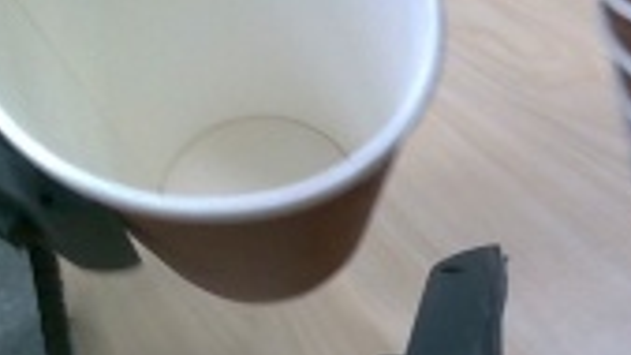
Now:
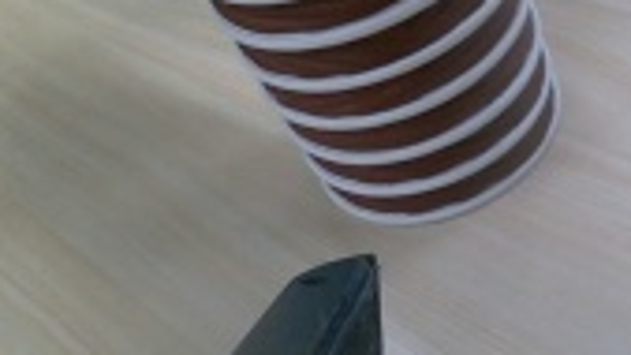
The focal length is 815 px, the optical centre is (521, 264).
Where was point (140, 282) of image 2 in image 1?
out of view
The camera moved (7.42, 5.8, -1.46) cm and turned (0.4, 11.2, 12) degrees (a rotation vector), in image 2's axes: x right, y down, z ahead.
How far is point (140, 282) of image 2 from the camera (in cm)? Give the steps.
Match in image 1: out of view, so can't triangulate
Depth ≈ 27.5 cm
